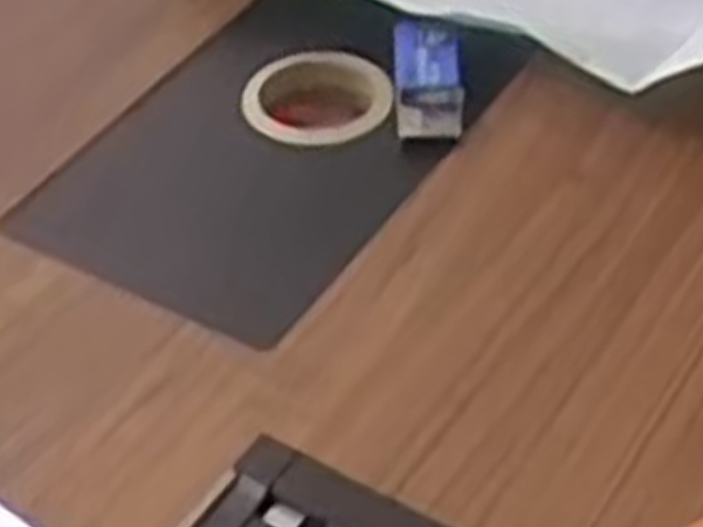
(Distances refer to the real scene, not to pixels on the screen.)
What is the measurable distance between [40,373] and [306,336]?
4.15 inches

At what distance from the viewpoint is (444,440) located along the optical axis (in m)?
0.549

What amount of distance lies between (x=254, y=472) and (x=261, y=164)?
1.019ft

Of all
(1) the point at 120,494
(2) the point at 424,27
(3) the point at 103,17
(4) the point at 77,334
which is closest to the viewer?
(1) the point at 120,494

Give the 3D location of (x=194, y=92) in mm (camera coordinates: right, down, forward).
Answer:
(-75, -83, 708)

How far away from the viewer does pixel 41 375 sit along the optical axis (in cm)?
56.8

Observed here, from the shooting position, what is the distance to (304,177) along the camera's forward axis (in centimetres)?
70.3

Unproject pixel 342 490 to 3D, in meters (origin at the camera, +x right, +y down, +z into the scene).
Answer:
(-0.003, 0.064, 0.411)

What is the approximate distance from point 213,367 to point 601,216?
183 mm

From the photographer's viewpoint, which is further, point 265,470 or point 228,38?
point 228,38

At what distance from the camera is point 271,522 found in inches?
16.12

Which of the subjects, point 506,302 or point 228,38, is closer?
point 506,302

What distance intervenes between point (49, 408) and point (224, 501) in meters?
0.164

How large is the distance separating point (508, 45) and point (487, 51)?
0.011 m

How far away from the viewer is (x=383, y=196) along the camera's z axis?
69.5 centimetres

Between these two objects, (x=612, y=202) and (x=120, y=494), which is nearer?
(x=120, y=494)

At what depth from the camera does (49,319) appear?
596mm

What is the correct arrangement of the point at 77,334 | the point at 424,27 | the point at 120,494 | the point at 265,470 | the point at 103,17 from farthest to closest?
1. the point at 103,17
2. the point at 424,27
3. the point at 77,334
4. the point at 120,494
5. the point at 265,470

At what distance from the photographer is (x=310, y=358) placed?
1.901ft

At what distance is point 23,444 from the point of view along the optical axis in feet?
1.783

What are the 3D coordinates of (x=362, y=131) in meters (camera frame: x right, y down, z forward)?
(0.005, -0.062, 0.694)

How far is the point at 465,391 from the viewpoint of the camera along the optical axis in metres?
0.569

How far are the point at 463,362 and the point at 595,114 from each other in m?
0.152
